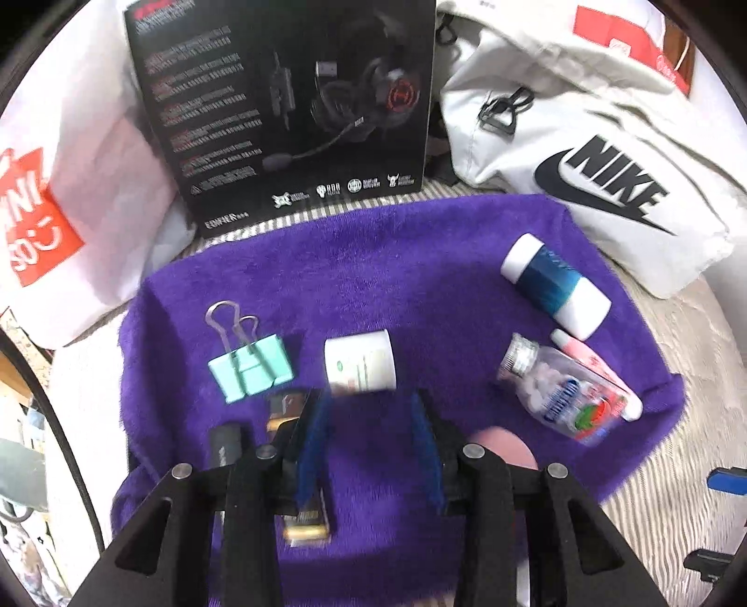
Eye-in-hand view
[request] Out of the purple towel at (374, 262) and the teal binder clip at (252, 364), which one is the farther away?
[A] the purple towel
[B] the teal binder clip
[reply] [A] the purple towel
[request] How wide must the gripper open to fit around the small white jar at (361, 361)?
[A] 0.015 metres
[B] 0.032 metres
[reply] [B] 0.032 metres
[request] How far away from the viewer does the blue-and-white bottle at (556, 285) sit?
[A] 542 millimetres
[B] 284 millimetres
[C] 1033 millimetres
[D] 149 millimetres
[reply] [D] 149 millimetres
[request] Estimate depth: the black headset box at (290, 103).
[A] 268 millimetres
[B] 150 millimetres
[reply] [B] 150 millimetres
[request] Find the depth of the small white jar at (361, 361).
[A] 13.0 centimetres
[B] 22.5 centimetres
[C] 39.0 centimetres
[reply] [A] 13.0 centimetres
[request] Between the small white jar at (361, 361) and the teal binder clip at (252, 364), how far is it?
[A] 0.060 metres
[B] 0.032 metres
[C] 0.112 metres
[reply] [A] 0.060 metres
